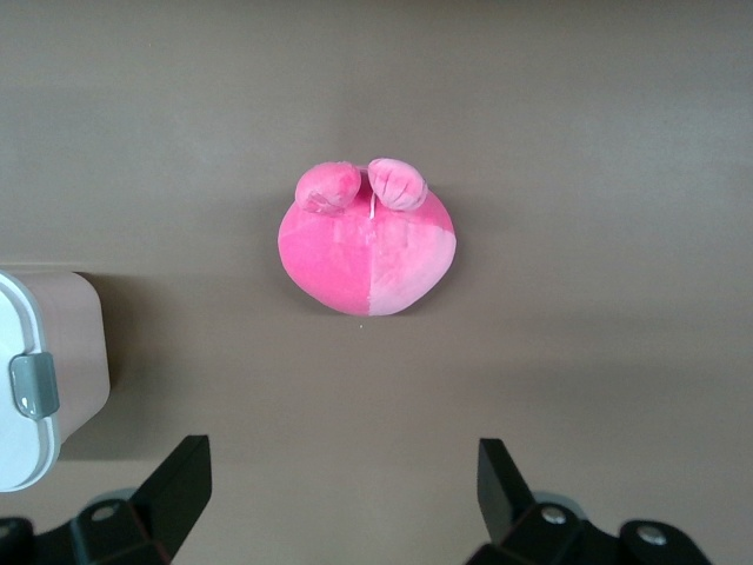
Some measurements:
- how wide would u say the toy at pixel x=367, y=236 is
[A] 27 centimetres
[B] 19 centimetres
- B
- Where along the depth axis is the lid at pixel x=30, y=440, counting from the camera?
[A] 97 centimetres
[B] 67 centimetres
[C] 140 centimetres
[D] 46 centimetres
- D
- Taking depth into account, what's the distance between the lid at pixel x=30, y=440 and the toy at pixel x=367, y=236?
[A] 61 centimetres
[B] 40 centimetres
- B
